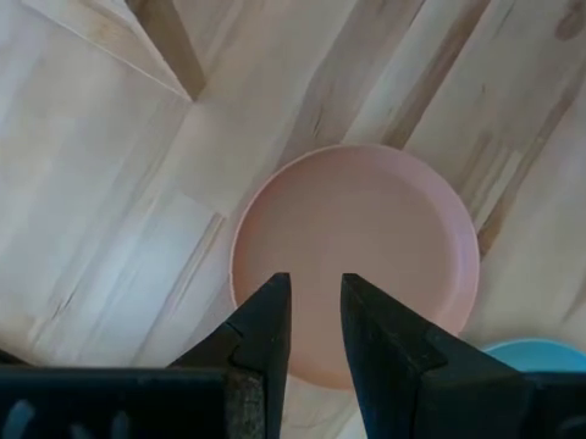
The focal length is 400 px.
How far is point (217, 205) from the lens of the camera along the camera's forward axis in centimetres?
30.2

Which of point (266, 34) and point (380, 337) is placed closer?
point (380, 337)

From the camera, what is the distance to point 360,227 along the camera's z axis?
0.313 metres

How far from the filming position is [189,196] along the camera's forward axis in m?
0.299

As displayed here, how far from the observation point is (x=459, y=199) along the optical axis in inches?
12.00

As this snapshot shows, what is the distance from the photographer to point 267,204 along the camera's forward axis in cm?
30.4

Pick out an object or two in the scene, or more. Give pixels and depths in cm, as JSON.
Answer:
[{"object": "peach plate", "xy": [355, 232], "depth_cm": 31.3}]

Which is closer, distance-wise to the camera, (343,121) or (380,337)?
(380,337)

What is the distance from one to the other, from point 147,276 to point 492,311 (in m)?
0.280

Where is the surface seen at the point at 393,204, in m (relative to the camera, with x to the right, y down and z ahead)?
(0.079, -0.012, 0.314)

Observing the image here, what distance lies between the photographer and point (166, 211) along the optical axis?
0.298 meters

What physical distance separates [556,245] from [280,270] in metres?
0.229

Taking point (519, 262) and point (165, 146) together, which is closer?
point (165, 146)

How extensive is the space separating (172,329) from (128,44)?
0.216m

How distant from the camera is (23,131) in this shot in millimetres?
285

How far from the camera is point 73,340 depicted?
29.8cm

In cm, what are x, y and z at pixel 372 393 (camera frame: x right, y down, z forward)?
(1.6, 3.5, 7.9)

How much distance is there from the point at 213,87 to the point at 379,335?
26.3 centimetres
